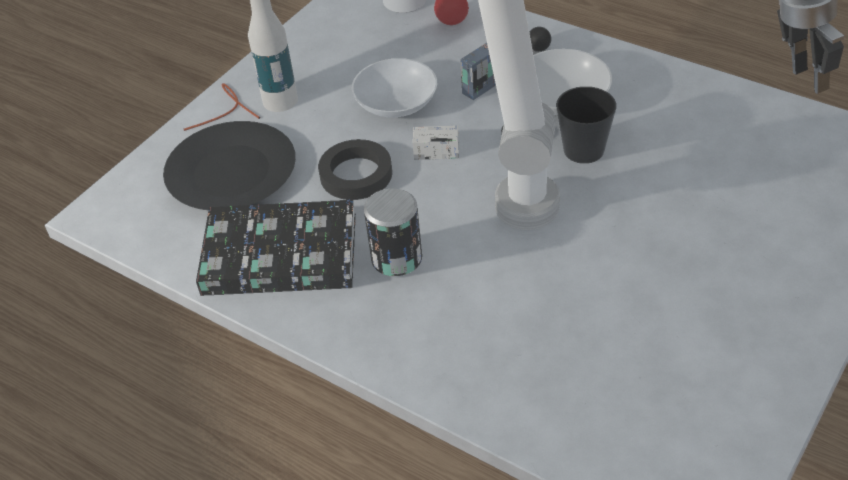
The estimated distance from the bowl at pixel (394, 87) to the ball at pixel (540, 38) is 0.26 m.
In the depth comparison of the ball at pixel (540, 38) and point (109, 391), the closer one is the ball at pixel (540, 38).
Point (375, 94) sits 1.85 m from the camera.
Straight-line distance, point (596, 134) to point (109, 391): 1.16 m.
Seen from the camera, the bowl at pixel (394, 87) lies at a depth of 1.86 m.
Point (158, 230) sits 1.66 m from the camera.
From the viewpoint of this photo, point (495, 250) is 1.59 m away.
Point (650, 324) sits 1.48 m from the camera.
